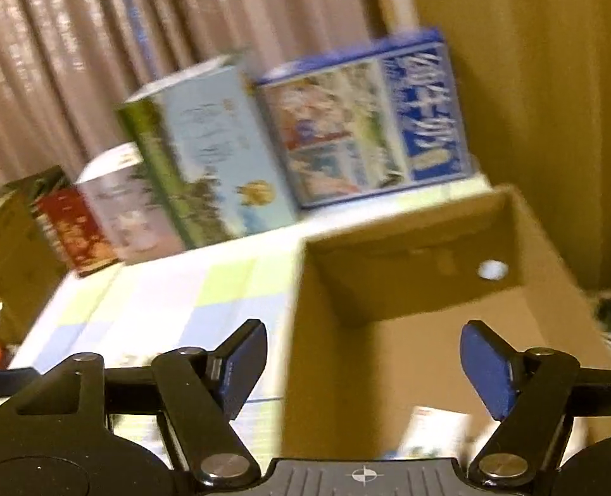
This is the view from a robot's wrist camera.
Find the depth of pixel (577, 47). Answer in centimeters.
approximately 65.2 centimeters
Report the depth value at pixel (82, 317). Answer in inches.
approximately 29.3 inches
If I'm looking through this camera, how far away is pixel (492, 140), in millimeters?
approximately 763 millimeters
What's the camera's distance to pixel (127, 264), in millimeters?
approximately 829 millimeters
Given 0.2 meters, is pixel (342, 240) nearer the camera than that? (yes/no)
no
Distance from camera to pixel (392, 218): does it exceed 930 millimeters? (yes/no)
no
